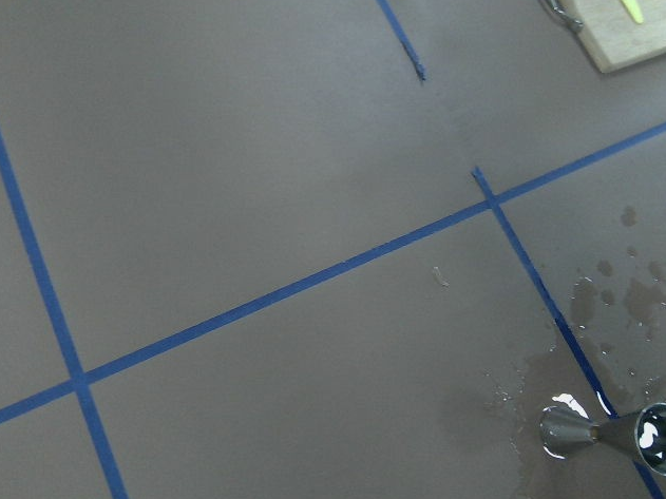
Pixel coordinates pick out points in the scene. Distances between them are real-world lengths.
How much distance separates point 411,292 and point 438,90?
22.5cm

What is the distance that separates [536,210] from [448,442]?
9.76 inches

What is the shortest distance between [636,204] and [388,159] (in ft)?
0.913

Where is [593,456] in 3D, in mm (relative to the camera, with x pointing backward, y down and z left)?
(-440, 186, -235)

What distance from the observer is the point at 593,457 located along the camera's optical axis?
0.439 m

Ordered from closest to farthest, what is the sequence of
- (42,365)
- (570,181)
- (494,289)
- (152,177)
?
(42,365) < (152,177) < (494,289) < (570,181)

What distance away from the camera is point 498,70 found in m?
0.546

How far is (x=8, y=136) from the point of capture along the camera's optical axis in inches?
16.70

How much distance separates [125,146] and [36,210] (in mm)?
92

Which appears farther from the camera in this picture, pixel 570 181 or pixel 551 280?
pixel 570 181

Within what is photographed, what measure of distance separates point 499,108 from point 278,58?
0.792 feet

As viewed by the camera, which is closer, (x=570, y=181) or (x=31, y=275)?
(x=31, y=275)

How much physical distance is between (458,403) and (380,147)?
253 millimetres

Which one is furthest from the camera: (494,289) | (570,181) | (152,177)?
(570,181)

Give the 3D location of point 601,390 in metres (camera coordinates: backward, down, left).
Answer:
(-0.459, 0.133, -0.251)

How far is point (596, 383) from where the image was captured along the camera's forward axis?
0.460 m

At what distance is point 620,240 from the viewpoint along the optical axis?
1.679ft

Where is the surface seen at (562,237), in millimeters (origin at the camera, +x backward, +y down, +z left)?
(-500, -12, -233)

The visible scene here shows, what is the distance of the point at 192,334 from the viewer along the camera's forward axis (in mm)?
406

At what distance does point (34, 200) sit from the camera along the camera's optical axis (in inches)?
16.25

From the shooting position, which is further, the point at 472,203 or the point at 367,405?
the point at 472,203

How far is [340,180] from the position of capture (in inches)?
18.56

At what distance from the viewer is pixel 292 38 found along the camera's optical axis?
1.665 feet
